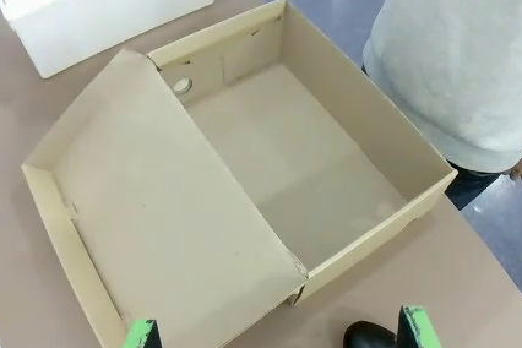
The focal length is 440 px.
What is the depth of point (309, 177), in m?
0.579
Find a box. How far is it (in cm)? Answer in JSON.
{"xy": [158, 206], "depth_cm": 47.6}
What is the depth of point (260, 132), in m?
0.611
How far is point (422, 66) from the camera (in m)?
0.611
